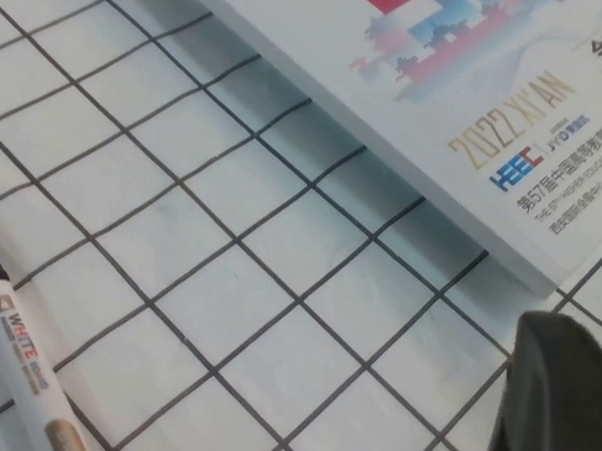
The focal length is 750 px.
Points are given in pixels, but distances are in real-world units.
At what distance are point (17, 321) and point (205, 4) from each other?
190mm

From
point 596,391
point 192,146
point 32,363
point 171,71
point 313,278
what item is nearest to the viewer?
point 596,391

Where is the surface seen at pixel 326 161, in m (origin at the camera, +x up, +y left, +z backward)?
(0.031, -0.013, -0.360)

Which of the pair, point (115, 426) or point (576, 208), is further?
point (576, 208)

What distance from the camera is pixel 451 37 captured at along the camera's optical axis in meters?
0.379

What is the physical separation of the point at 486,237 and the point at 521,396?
216mm

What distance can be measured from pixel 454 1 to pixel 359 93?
0.091 metres

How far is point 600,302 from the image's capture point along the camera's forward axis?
13.33 inches

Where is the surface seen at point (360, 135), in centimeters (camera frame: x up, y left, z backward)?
(4.2, -2.8, -34.7)

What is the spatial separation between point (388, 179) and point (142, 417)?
15.8cm

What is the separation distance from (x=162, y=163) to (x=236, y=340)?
0.095m

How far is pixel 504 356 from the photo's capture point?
31.5 centimetres

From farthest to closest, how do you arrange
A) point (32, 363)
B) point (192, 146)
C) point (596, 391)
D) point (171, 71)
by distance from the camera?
point (171, 71)
point (192, 146)
point (32, 363)
point (596, 391)

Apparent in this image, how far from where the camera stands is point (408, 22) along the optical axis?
14.96 inches

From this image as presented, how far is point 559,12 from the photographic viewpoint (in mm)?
404

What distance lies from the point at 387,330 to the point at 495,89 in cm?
13.4

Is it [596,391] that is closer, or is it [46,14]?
[596,391]

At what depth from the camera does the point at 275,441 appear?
28.2 cm

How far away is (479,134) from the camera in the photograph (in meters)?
0.344

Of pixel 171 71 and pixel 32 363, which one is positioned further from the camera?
pixel 171 71

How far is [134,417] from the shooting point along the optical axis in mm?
280

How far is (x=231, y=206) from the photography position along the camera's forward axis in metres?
0.338

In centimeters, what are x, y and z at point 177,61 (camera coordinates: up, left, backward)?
(8.4, 6.3, -38.3)
